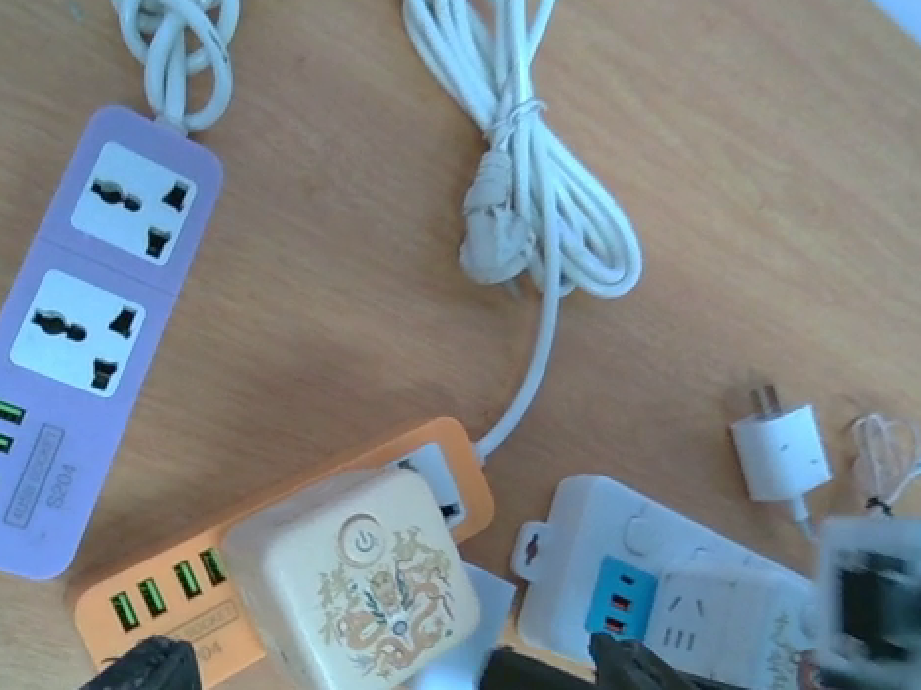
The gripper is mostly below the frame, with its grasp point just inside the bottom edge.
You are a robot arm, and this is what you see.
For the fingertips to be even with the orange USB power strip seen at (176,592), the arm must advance 131mm.
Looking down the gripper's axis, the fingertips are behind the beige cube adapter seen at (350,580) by 104mm.
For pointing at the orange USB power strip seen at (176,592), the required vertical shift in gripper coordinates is down.
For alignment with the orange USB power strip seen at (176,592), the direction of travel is left.
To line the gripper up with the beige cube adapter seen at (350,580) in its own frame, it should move 13mm to the left and 67mm down.
